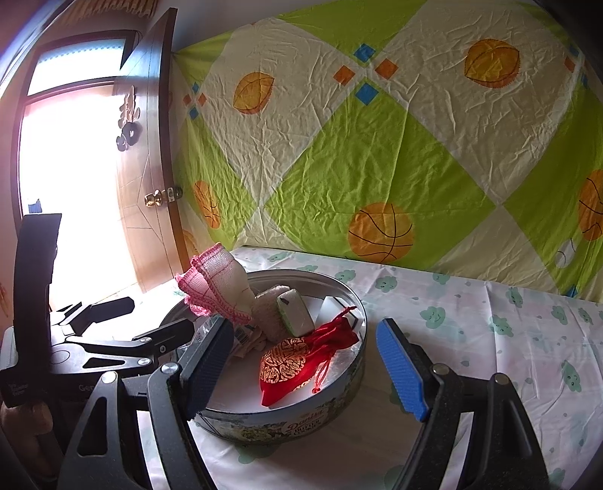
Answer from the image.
Can you tell how much farther the camera is from the spot at pixel 277,264 than from the green tissue pack at 296,311?
That's about 33.6 cm.
Does the table at 489,323 fall at a range of less than 20 cm from the camera?
Nope
So how far away from us is the round metal cookie tin at 286,426 in this picture?
Around 15.9 cm.
If you measured from the camera, would the spot at pixel 145,306 or the pink crocheted cloth at 217,280 be closer?
It looks like the pink crocheted cloth at 217,280 is nearer.
How much farther from the camera is the spot at pixel 301,302 than the red drawstring pouch at 297,360?
That's about 3.4 cm.
